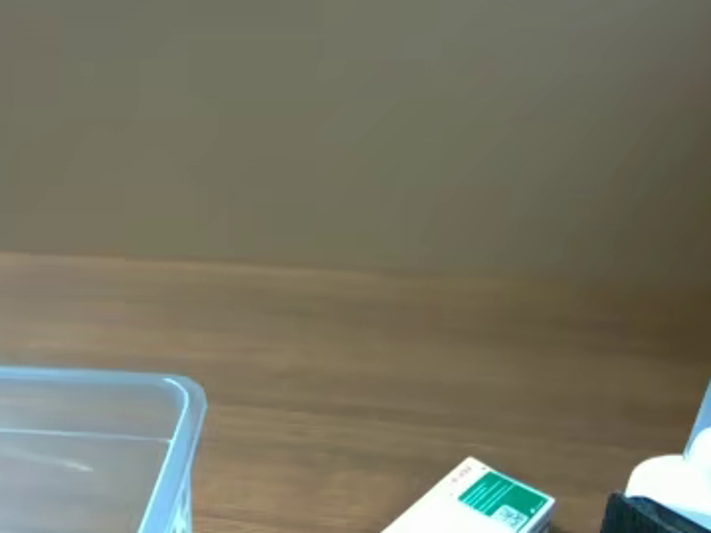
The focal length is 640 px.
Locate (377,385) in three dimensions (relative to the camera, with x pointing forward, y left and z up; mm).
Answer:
(460, -15, -85)

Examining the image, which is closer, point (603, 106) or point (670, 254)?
point (603, 106)

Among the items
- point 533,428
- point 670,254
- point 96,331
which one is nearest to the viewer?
point 533,428

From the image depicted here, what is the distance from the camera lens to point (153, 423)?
0.281 meters

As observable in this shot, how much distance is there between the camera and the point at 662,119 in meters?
0.571

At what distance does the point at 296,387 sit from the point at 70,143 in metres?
0.343

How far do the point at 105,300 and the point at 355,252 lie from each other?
0.240m

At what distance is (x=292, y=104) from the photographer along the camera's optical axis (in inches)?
22.78

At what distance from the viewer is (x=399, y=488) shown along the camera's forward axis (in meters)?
0.365

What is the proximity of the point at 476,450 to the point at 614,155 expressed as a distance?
32.1 centimetres

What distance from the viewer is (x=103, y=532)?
320mm

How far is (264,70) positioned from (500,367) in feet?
1.055

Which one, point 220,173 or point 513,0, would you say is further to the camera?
point 220,173

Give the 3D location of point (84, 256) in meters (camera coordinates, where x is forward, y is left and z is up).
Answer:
(0.651, 0.283, 0.010)

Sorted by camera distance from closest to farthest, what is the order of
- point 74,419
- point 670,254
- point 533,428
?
point 74,419 < point 533,428 < point 670,254

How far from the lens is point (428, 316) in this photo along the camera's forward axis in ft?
1.842

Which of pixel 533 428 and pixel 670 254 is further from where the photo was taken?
pixel 670 254

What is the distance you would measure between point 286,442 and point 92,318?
0.235 metres

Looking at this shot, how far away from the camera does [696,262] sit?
2.049ft

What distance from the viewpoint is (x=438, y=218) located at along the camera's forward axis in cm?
61.8

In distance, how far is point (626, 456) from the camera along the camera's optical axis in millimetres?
402

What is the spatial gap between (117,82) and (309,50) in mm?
179

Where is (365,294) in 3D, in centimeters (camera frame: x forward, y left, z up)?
(59.3, -0.8, -2.6)
